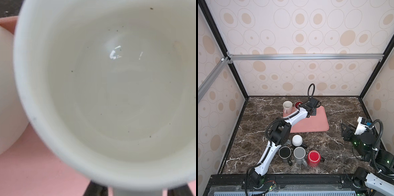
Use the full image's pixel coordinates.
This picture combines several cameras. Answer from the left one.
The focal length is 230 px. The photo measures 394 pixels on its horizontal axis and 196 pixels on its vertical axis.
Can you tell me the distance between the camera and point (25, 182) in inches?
6.20

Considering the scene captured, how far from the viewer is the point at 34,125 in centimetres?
7.0

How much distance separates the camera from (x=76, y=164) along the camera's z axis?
0.068 m

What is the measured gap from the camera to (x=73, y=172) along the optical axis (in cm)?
15.5

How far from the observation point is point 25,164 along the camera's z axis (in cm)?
15.8

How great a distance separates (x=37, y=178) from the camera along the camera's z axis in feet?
0.515

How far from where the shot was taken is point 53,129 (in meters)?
0.071

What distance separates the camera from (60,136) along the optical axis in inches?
2.77

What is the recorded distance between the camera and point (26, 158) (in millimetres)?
158
